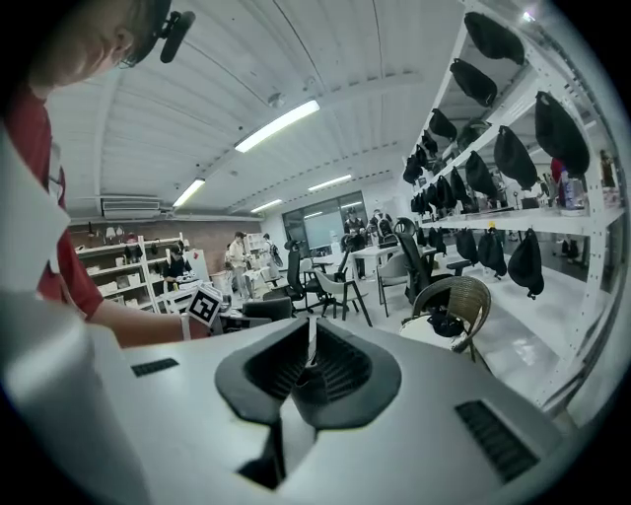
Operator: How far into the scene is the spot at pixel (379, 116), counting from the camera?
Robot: 1.9 metres
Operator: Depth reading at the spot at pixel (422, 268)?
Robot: 1.0 metres
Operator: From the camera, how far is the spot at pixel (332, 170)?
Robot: 3.5 metres
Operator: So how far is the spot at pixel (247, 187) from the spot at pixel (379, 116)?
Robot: 3.5 metres
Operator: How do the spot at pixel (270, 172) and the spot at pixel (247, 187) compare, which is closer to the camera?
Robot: the spot at pixel (270, 172)
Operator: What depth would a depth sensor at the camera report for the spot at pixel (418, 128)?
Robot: 2.2 metres
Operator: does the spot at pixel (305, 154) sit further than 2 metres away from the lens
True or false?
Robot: true
